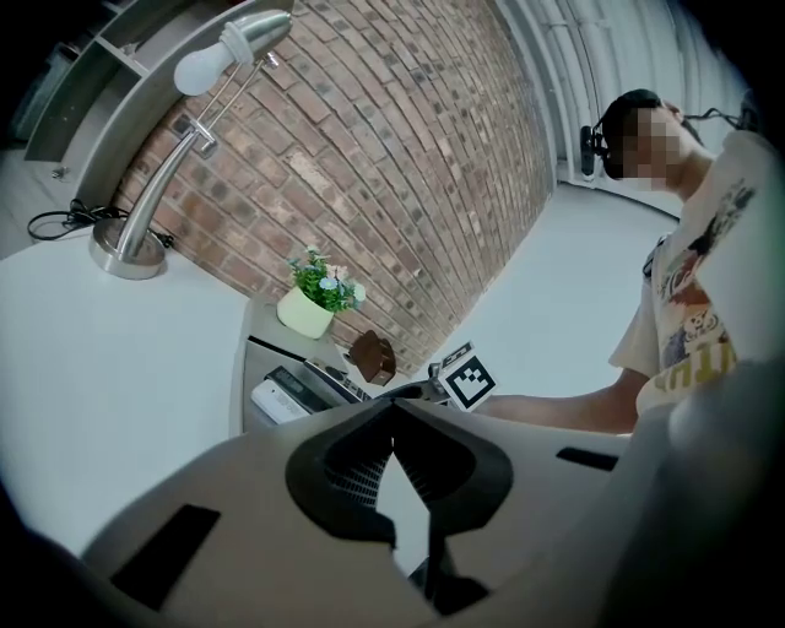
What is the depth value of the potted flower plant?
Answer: 15.1 inches
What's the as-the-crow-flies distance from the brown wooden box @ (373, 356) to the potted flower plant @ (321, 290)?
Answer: 12.2 inches
